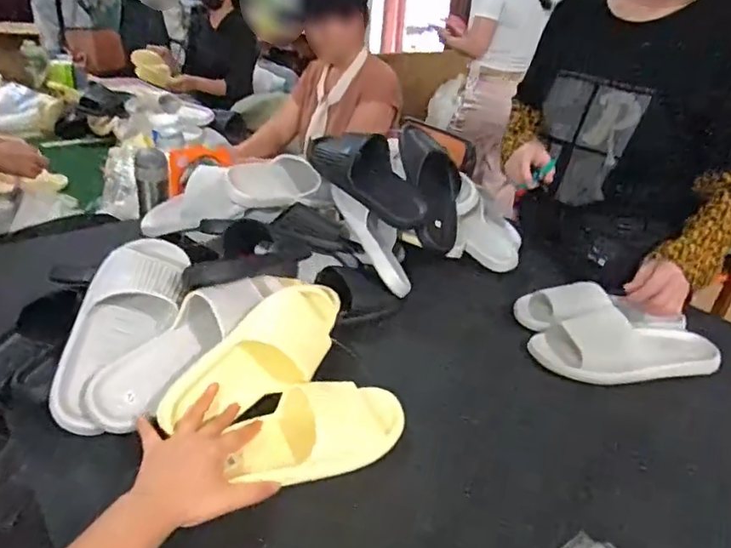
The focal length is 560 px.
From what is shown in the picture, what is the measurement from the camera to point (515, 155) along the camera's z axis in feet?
3.484

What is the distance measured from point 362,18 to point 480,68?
3.622ft

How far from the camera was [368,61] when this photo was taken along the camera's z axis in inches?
68.77

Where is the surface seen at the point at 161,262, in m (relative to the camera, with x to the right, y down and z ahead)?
(-0.267, -0.015, 0.732)

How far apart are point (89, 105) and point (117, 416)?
178.5 centimetres

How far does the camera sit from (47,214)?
4.530ft

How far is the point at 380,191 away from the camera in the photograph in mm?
942

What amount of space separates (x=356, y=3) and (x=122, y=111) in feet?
3.157

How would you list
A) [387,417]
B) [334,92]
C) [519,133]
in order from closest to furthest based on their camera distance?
[387,417], [519,133], [334,92]

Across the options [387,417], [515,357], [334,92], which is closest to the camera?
[387,417]

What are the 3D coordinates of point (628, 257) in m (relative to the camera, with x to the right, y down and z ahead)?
(0.478, -0.030, 1.017)

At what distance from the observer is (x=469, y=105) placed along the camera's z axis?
9.065 feet

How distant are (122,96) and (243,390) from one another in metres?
1.789

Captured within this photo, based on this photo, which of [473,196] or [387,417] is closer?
[387,417]

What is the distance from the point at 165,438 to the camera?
56.8 cm

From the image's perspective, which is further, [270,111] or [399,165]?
[270,111]

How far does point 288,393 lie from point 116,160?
4.557 feet

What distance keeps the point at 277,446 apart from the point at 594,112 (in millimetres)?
816

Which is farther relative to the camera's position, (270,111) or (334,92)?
(270,111)

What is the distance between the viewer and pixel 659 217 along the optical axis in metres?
1.017

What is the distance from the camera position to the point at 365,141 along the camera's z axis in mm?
972

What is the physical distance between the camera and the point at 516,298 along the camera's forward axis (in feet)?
3.137

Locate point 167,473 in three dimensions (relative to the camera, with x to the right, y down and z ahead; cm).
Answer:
(-18.3, 18.5, 51.8)
